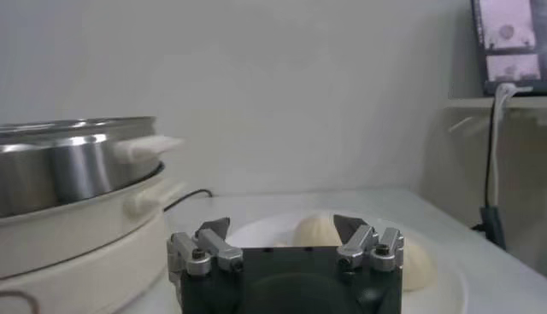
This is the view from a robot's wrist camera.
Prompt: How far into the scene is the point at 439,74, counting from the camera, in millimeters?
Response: 712

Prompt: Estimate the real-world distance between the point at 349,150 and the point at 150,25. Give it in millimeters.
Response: 558

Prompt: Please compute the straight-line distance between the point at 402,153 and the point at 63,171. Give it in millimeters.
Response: 725

